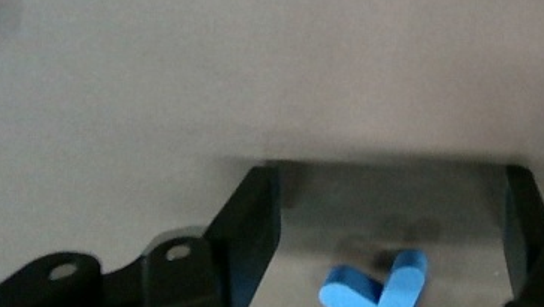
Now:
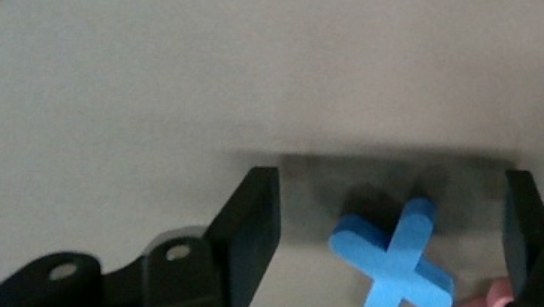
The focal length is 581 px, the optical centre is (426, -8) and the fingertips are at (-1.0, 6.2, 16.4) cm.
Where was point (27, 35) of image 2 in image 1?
[20, 68]
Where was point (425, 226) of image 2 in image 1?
[417, 280]
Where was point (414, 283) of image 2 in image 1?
out of view
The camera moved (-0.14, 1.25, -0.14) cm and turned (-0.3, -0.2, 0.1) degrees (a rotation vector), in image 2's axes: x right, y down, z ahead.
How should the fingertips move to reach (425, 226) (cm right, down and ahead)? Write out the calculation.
In image 1: (417, 280)
Lens distortion: small
Corrected for the turn = (417, 280) rotated by (0.3, 0.2, -0.1) degrees = (420, 276)
Parallax in y = 276 - 226 = 50 px
Pixels from centre = 276 - (-8) = 284 px
Depth = (focal length * move down - pixels from centre * move ahead) / parallax = (581 * 1.25 - 284 * (-0.14)) / 50 = (726.25 - (-39.76)) / 50 = 766.01 / 50 = 15.3 cm
Right of the camera = (x - centre x) * depth / focal length = (425 - 426) * 15.3 / 581 = 0.0 cm
Down from the camera = (y - centre y) * depth / focal length = (226 - (-8)) * 15.3 / 581 = 6.2 cm
Offset = (right, down, depth) - fingertips = (0.0, 6.2, 15.3) - (-1.0, 6.2, 16.4) = (1.0, 0.0, -1.1) cm
Between the fingers? yes
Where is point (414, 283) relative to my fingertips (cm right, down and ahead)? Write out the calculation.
In image 1: out of view, so can't triangulate
Depth ~ 15.5 cm
Right of the camera = (x - centre x) * depth / focal length = (414 - 426) * 15.5 / 581 = -0.3 cm
Down from the camera = (y - centre y) * depth / focal length = (283 - (-8)) * 15.5 / 581 = 7.8 cm
Offset = (right, down, depth) - fingertips = (-0.3, 7.8, 15.5) - (-1.0, 6.2, 16.4) = (0.7, 1.6, -0.9) cm
Between the fingers? maybe
